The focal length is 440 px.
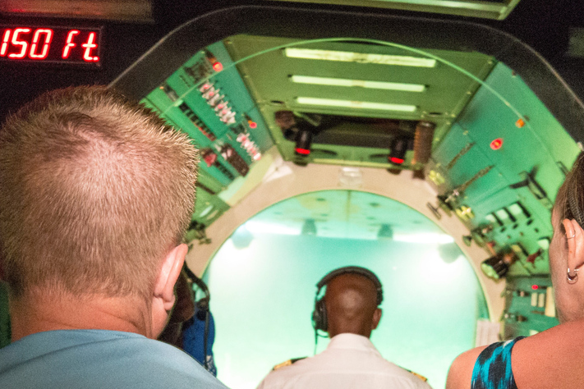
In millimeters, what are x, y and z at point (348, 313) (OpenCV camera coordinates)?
(322, 674, 2487)

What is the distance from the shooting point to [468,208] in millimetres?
4371

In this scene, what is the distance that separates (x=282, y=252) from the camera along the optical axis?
5.23m

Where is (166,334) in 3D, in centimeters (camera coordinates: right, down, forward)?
(-66, 74, 231)

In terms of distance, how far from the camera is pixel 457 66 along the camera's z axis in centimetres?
217

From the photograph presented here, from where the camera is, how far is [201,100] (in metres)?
3.06

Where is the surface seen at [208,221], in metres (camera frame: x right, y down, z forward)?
(-0.91, 0.30, 4.73)

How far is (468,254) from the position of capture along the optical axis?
4.67 meters

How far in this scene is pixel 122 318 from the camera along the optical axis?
76cm

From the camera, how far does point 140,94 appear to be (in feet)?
6.47

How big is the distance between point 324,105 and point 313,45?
1.00 meters

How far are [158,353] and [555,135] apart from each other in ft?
7.29

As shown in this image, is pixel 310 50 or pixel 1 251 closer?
pixel 1 251

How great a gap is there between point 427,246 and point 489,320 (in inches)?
39.5

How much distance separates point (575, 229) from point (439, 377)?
4.35 m

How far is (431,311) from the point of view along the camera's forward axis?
503 cm

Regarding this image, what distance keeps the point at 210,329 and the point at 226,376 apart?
7.94ft

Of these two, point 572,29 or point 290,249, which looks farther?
point 290,249

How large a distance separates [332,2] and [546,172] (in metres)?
1.98

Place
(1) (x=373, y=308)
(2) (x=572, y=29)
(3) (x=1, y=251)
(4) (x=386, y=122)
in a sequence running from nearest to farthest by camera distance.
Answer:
(3) (x=1, y=251), (2) (x=572, y=29), (1) (x=373, y=308), (4) (x=386, y=122)

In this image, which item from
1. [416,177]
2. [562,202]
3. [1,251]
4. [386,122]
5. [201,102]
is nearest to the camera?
[1,251]

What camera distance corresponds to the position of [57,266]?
0.72 m
